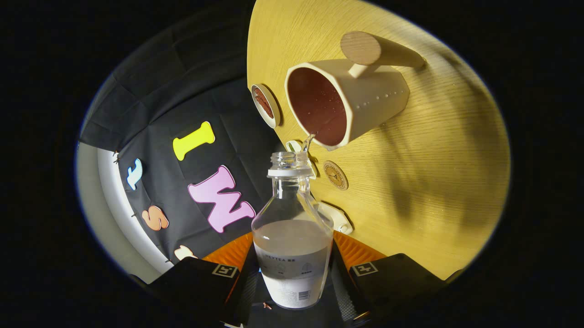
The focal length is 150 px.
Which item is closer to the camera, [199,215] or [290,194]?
[290,194]

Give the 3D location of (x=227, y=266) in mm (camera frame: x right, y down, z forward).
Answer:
(-43, 70, 67)

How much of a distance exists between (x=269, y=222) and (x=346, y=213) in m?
0.45

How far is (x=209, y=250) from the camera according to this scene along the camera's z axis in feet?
2.24

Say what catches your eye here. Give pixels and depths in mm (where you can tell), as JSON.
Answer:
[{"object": "bottle", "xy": [292, 237], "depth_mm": 90}, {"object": "round wooden handle", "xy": [369, 48]}, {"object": "cup", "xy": [351, 102]}, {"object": "printed emblem", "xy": [336, 175], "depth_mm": 415}]

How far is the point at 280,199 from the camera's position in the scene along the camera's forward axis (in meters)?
0.11

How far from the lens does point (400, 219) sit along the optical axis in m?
0.25

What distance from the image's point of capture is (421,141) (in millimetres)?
144

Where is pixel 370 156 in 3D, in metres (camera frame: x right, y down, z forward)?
(0.141, -0.029, 0.258)

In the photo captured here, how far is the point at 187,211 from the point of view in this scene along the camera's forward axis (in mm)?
683

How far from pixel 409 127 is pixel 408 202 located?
160 millimetres

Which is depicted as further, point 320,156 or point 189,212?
point 189,212

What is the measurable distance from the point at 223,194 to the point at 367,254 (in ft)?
2.58

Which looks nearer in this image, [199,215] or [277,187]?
[277,187]

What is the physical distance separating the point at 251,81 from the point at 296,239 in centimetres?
72.8

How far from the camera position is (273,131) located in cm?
80.0

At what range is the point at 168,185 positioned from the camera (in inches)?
26.45

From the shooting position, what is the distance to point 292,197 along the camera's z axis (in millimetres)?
106
